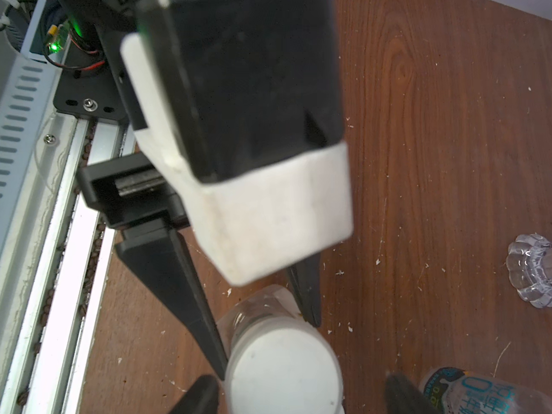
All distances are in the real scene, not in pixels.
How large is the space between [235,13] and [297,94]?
0.65 inches

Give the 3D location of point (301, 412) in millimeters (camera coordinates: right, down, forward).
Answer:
(9, 67, 95)

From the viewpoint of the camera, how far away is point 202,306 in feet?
0.428

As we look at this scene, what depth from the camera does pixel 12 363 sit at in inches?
9.85

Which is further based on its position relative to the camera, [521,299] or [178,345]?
[521,299]

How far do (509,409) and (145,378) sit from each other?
0.309 meters

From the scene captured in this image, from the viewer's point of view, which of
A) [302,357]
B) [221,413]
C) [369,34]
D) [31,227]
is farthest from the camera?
[369,34]

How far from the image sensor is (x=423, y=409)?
7.0 centimetres

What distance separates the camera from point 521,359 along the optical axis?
340 mm

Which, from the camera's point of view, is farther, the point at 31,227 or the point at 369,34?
the point at 369,34

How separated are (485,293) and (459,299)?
4.4cm

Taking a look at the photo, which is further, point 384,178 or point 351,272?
point 384,178

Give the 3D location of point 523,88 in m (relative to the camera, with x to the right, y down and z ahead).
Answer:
(0.431, -0.192, 0.488)

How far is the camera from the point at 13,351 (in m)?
0.253

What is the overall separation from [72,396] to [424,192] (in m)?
0.439

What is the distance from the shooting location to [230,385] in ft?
0.311

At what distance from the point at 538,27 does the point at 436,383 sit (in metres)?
0.657

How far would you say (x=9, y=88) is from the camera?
32.0 centimetres

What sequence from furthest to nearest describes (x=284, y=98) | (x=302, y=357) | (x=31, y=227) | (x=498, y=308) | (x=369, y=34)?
(x=369, y=34)
(x=498, y=308)
(x=31, y=227)
(x=302, y=357)
(x=284, y=98)

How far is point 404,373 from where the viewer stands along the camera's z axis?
30.9 centimetres

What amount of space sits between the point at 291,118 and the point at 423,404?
3.04 inches

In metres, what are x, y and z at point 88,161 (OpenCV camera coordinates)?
(-0.194, -0.043, 0.313)

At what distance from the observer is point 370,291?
32.9cm
